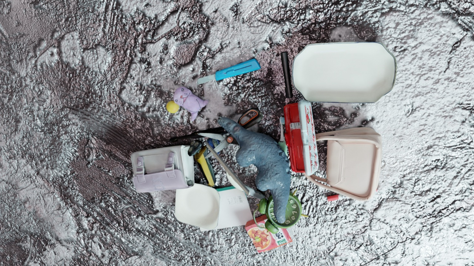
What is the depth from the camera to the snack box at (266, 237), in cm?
112.3
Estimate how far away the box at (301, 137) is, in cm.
93.6
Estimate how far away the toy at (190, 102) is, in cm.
107.0
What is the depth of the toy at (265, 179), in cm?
99.0
